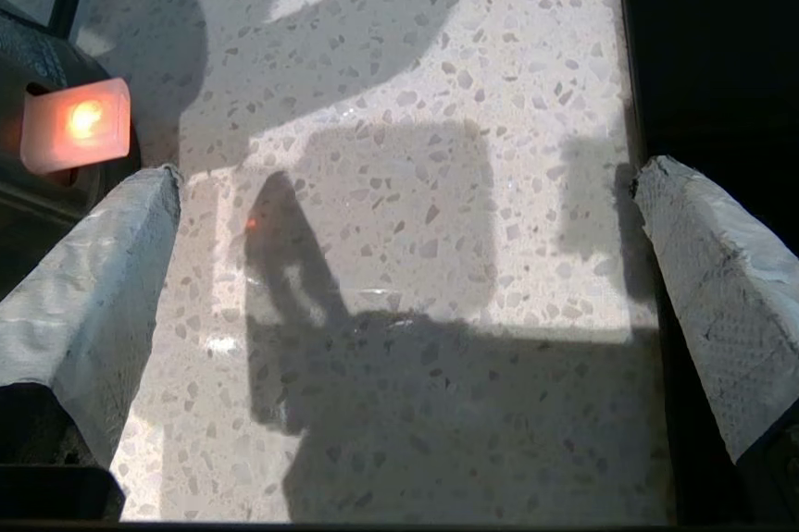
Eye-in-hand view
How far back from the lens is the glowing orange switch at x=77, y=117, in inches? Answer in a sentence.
Relative to the camera, the glowing orange switch at x=77, y=117 sits at a depth of 5.0 in.
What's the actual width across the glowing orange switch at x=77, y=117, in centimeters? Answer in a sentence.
Side to side, the width of the glowing orange switch at x=77, y=117 is about 2.4 cm.
